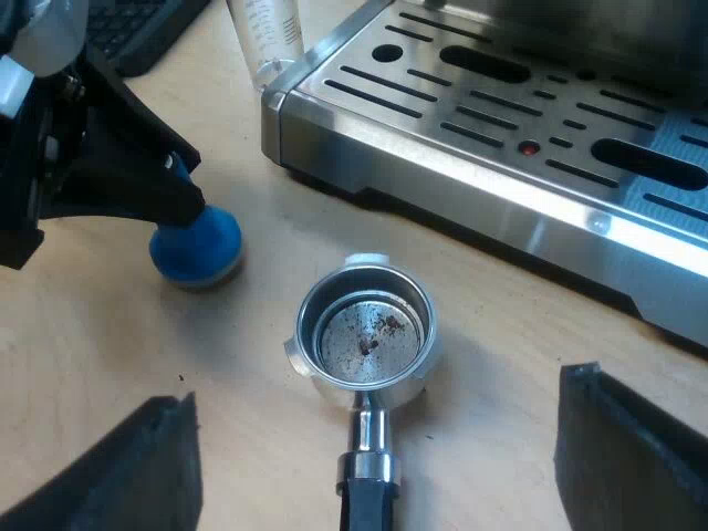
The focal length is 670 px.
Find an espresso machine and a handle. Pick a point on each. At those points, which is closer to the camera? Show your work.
Espresso machine: at (542, 124), depth ≈ 35.4 cm
Handle: at (367, 498), depth ≈ 26.3 cm
Depths: 26.3 < 35.4
Closer: handle
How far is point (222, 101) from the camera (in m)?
0.489
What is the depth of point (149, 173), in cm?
30.9
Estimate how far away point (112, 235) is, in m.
0.417
